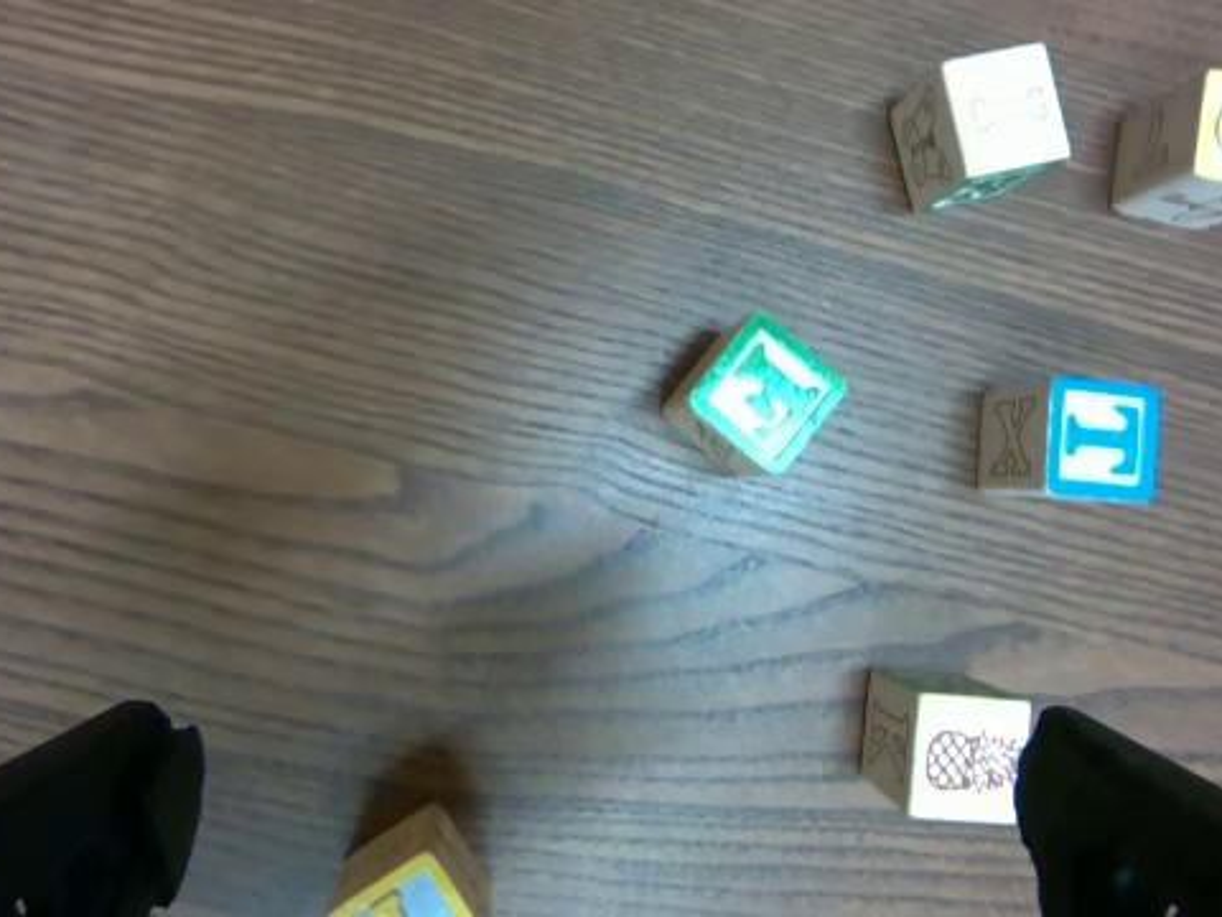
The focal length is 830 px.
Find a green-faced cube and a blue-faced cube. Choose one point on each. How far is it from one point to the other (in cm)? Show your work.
Green-faced cube: pixel (749, 406), depth ≈ 20.0 cm
Blue-faced cube: pixel (1067, 429), depth ≈ 20.9 cm
Offset in the image plane ≈ 8.4 cm
Depth offset = 20.9 - 20.0 = 0.9 cm
Total distance = √(offset in the image plane² + depth offset²) = √(8.4² + 0.9²) = 8.4 cm
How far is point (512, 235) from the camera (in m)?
0.228
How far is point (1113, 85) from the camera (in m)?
0.250
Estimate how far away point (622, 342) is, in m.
0.230
